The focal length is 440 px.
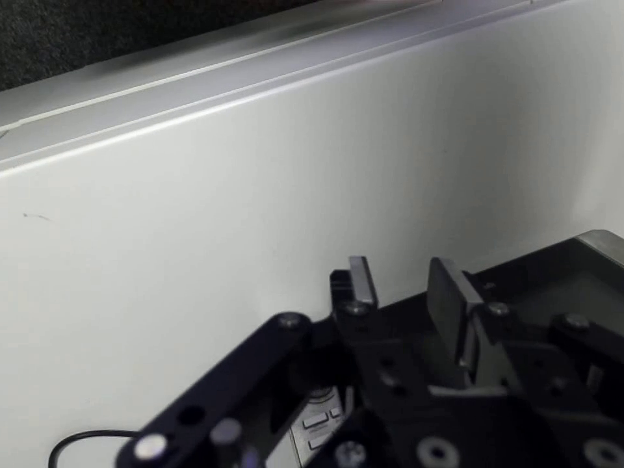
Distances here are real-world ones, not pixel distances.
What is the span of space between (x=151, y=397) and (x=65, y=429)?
0.10 m

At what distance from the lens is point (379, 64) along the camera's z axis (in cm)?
39.7

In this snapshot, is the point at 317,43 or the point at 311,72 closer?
the point at 311,72

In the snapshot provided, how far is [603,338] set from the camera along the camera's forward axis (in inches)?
4.41

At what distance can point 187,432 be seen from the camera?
0.08m

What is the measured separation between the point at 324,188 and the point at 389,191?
7.1 centimetres

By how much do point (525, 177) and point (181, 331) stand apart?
16.36 inches

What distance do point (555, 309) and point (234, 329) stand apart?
34.3 centimetres

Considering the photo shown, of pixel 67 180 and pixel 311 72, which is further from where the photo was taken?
pixel 311 72

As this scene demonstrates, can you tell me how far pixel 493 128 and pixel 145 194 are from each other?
34.9 cm

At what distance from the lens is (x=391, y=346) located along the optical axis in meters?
0.10

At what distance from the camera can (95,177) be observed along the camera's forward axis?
37.7cm

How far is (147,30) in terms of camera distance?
1111 millimetres

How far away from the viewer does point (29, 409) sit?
46.9cm

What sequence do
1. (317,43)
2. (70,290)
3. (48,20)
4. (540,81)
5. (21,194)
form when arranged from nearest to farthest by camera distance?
(21,194) → (70,290) → (540,81) → (317,43) → (48,20)

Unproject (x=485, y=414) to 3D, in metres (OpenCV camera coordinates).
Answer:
(0.034, 0.035, 0.087)

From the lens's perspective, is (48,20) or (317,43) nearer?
(317,43)

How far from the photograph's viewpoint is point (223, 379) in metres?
0.10

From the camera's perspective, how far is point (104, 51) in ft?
3.64

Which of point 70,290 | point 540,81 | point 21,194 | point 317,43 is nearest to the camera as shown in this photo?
point 21,194

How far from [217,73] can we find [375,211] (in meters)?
0.26

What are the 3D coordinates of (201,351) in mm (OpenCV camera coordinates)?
(-122, 130, 494)

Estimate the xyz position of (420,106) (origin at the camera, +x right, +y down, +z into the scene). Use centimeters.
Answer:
(10.4, -12.3, 42.6)
